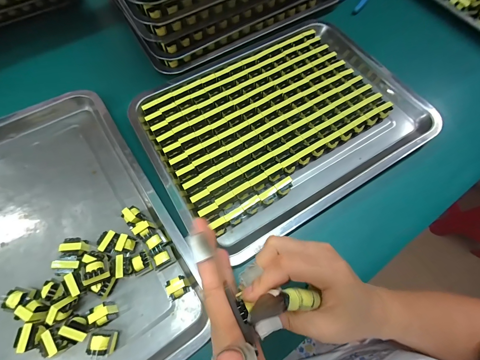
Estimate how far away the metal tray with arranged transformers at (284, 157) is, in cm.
34.8
